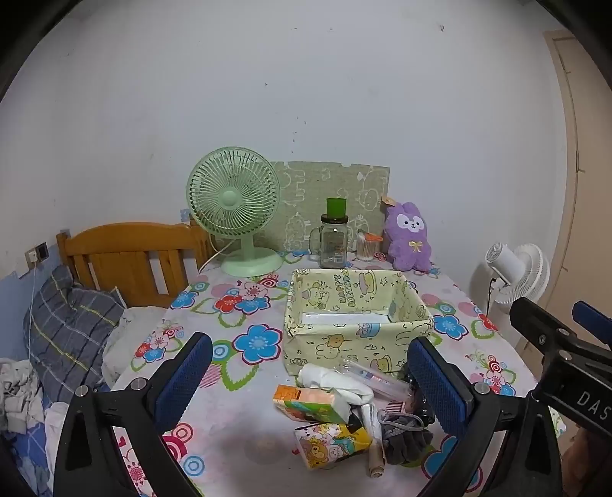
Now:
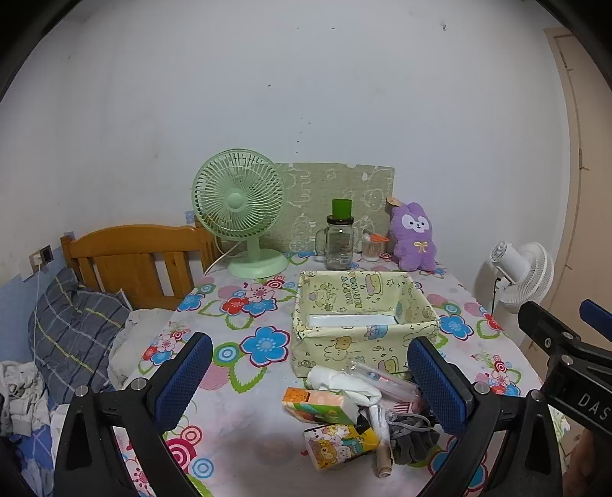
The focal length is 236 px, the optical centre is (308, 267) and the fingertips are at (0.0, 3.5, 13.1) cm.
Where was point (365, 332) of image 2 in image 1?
[357, 330]
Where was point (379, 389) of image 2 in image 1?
[371, 388]
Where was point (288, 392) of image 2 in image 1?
[279, 390]
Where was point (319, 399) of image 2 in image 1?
[310, 397]
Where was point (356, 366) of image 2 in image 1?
[348, 365]
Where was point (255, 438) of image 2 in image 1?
[246, 436]
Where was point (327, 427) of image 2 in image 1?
[318, 426]
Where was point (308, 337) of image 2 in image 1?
[300, 334]
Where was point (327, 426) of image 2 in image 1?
[319, 425]
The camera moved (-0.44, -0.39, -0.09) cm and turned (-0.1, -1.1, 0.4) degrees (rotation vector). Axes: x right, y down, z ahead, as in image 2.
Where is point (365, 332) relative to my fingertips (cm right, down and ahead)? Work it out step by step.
Same point in image 1: (357, 330)
Lens distortion: small
Corrected for the turn = (357, 330) rotated by (0.1, 1.1, -0.4) degrees = (362, 329)
Disparity in x = 362 − 365 = -3 px, too small to triangulate
Estimated depth ≈ 26.7 cm
Right of the camera ≈ 6.7 cm
Down from the camera ≈ 7.7 cm
Offset = (right, down, depth) − fingertips = (6.7, 7.7, 26.7) − (0.0, 3.5, 13.1) = (6.7, 4.2, 13.6) cm
Between the fingers? no
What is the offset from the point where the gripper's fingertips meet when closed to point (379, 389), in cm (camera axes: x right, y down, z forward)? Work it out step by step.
Same point in image 1: (371, 388)
Lens distortion: too large to triangulate
Estimated depth ≈ 25.9 cm
Right of the camera ≈ 8.9 cm
Down from the camera ≈ 15.4 cm
Offset = (right, down, depth) − fingertips = (8.9, 15.4, 25.9) − (0.0, 3.5, 13.1) = (8.9, 11.9, 12.8) cm
Between the fingers? no
